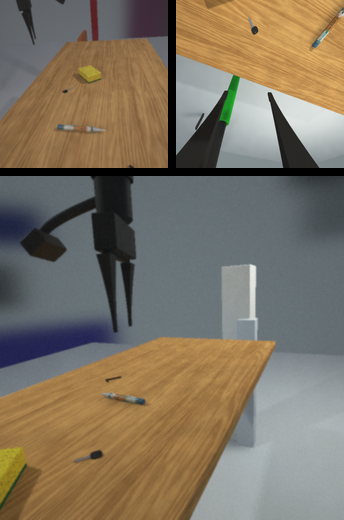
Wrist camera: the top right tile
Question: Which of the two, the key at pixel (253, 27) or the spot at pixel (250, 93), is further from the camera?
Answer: The spot at pixel (250, 93) sits farther back.

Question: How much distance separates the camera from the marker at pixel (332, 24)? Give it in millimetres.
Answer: Close to 295 millimetres.

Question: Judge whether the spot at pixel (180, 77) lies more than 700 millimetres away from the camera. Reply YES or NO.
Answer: YES

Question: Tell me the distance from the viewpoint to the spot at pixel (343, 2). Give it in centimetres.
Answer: Estimated at 28.0 centimetres.

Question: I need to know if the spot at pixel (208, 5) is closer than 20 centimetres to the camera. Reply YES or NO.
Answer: NO

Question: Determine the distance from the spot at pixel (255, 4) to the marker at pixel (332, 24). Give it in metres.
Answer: approx 0.239 metres

